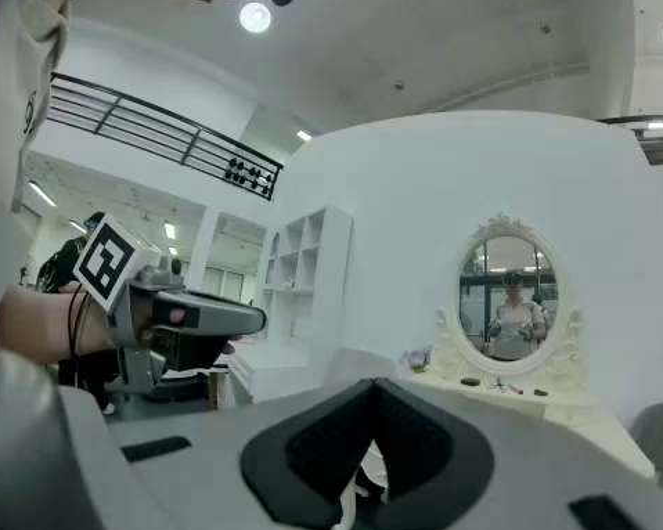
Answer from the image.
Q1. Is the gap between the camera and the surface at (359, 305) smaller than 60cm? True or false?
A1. false

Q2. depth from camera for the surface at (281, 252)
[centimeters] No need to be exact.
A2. 199cm

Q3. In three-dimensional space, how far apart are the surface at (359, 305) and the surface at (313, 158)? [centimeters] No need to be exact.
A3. 231cm

